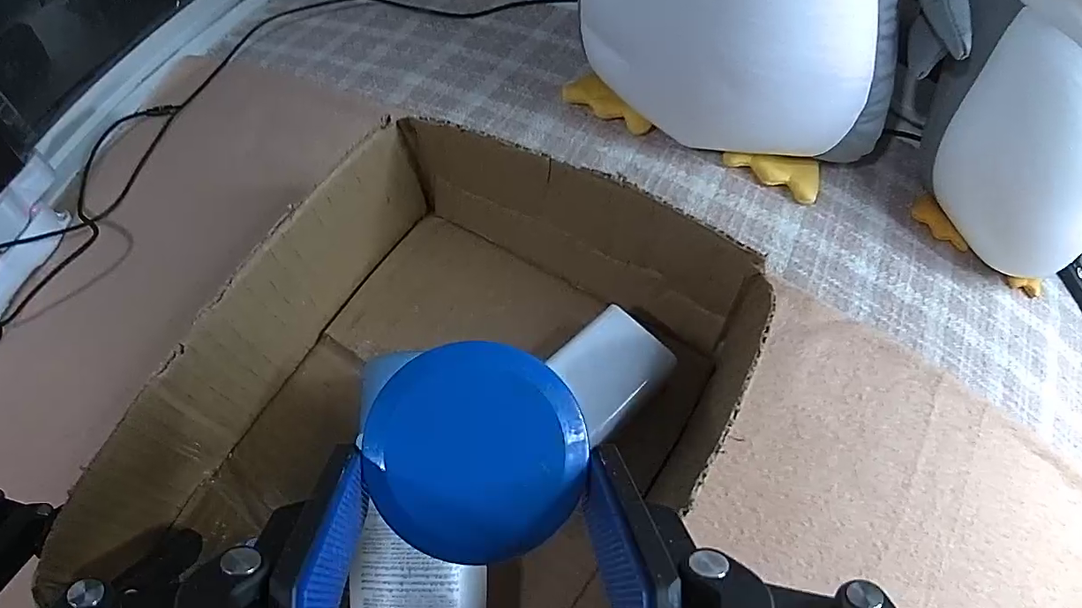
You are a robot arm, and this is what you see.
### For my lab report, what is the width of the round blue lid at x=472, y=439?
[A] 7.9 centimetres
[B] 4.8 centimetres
[B] 4.8 centimetres

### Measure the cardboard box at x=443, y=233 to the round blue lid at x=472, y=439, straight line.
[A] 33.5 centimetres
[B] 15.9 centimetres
[B] 15.9 centimetres

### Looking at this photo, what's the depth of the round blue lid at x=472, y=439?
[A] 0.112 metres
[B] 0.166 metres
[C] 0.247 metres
[A] 0.112 metres

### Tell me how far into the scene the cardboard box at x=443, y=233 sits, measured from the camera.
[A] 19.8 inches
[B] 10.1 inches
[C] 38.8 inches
[B] 10.1 inches

